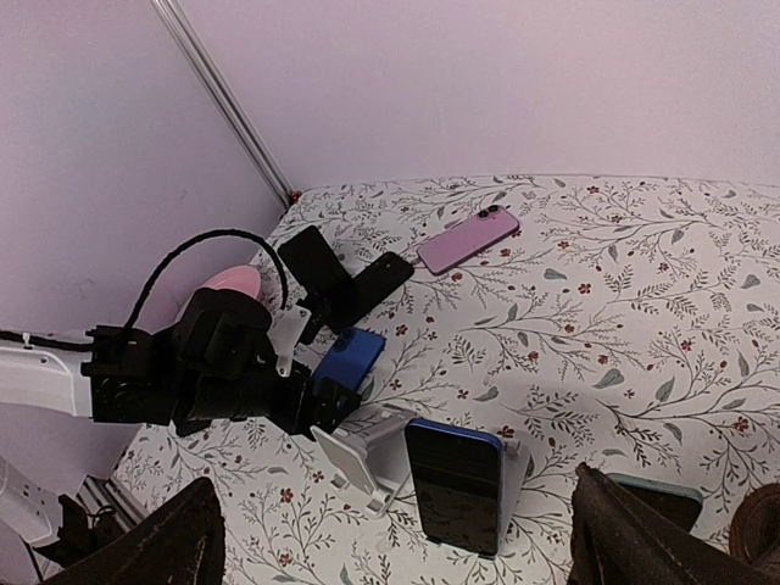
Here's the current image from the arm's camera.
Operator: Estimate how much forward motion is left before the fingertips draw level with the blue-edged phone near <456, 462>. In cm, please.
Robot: 12.7 cm
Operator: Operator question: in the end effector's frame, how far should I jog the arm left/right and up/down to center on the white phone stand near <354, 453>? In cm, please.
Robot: 3.2 cm left / 17.4 cm down
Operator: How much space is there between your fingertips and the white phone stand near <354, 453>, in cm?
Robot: 24.9 cm
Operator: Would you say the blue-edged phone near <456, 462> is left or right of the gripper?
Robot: Right
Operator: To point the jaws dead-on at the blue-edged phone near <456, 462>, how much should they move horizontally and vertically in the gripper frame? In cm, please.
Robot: 4.4 cm right / 13.2 cm down
